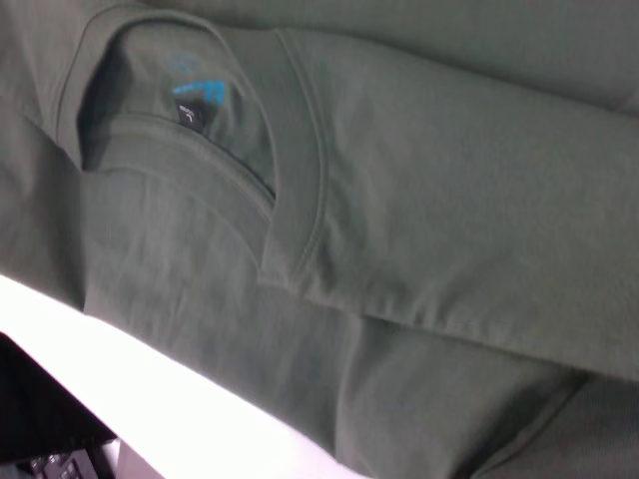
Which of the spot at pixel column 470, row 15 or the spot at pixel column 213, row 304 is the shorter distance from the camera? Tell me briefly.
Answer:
Looks like the spot at pixel column 470, row 15.
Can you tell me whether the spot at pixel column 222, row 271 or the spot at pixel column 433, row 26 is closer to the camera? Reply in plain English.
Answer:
The spot at pixel column 433, row 26, by the look of it.
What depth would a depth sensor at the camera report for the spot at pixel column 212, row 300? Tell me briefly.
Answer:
Roughly 29.4 centimetres.
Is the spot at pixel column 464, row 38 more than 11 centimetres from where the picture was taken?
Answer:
yep
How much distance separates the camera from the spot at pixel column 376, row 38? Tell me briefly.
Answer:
Estimated at 24.3 centimetres.
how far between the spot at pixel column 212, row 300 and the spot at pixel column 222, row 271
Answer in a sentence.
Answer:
I'd say 1.5 centimetres.
